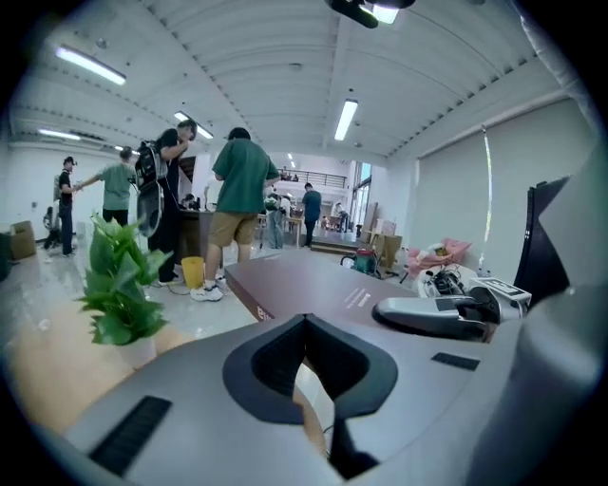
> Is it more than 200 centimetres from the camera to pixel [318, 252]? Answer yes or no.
yes
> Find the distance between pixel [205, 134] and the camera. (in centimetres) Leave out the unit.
242.8
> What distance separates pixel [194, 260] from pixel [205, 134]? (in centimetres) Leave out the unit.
316.6
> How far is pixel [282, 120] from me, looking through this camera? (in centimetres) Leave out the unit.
252.4
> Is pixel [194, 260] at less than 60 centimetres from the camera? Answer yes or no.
no
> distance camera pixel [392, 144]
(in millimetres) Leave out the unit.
2741
